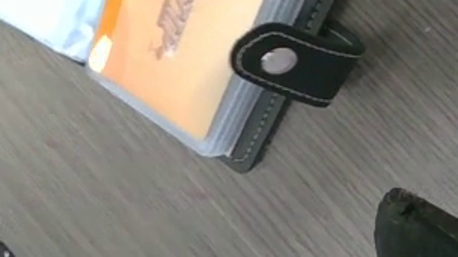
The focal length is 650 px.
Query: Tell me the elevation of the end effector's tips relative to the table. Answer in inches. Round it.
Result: 3 inches.
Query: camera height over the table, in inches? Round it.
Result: 8 inches.
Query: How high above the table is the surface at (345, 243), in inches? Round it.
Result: 0 inches.
